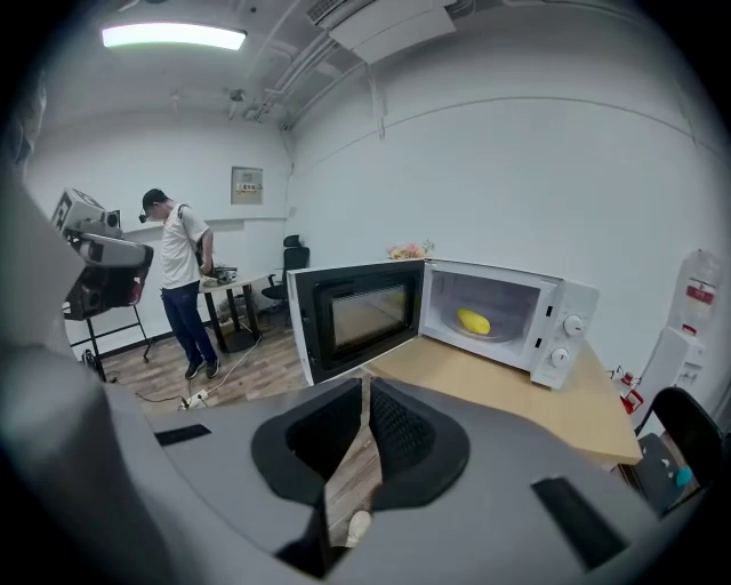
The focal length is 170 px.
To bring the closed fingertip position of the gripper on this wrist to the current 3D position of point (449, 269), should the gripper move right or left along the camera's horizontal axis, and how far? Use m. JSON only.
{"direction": "right", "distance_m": 0.226}

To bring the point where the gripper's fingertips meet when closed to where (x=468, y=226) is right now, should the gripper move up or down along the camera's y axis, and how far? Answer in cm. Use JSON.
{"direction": "up", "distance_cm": 48.3}

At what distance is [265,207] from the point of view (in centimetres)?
221.4

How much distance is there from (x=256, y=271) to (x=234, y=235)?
1.979 ft

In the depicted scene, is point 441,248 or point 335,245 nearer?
point 441,248

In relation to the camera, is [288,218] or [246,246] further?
[288,218]

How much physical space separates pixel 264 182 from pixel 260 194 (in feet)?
0.676

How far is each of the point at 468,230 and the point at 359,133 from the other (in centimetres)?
147.5

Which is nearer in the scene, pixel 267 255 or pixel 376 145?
pixel 376 145

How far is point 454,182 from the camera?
98.7 centimetres

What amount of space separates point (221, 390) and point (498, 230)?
2.271 meters

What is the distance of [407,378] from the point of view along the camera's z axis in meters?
0.361

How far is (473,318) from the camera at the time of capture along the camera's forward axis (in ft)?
1.457

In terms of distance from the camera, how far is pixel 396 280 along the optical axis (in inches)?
16.44

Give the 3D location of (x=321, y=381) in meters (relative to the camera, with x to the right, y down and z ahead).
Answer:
(-0.093, 0.187, 0.333)

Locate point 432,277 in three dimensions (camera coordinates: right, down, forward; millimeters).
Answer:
(192, -43, 478)

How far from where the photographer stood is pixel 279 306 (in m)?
2.613

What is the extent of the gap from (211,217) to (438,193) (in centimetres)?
262.1

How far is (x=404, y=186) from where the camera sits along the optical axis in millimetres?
1231

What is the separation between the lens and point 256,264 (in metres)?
2.312

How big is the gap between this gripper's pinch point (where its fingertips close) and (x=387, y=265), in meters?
0.297

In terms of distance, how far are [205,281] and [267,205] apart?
5.176 ft

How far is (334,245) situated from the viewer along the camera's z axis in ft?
6.275

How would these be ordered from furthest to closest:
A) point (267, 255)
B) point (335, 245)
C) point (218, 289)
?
point (267, 255)
point (335, 245)
point (218, 289)

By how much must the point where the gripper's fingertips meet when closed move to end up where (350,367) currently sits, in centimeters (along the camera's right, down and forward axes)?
(-2.9, 11.8, 26.5)

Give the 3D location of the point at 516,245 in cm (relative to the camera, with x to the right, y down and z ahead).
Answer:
(91.0, -28.3, 82.6)

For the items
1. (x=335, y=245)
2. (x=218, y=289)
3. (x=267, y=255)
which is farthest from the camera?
(x=267, y=255)
